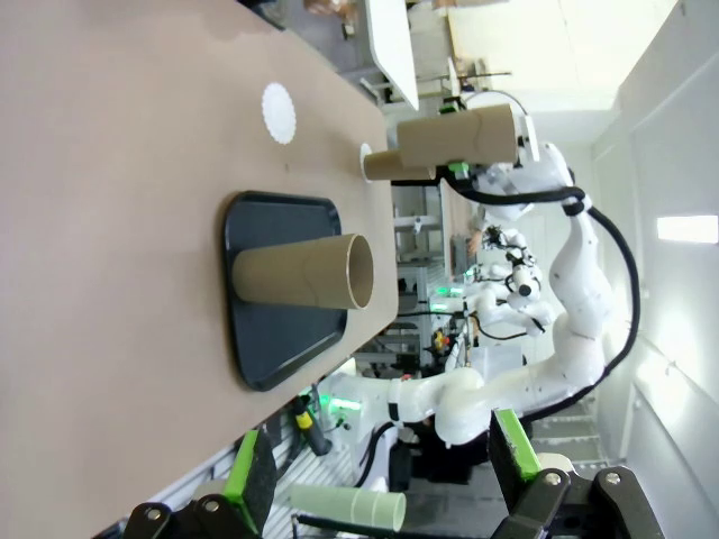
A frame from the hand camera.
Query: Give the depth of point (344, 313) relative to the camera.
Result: 0.79 m
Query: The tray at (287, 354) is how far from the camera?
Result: 0.61 m
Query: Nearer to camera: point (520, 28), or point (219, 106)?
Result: point (219, 106)
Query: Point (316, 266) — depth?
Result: 0.43 m
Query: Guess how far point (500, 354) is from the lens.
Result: 2.68 m
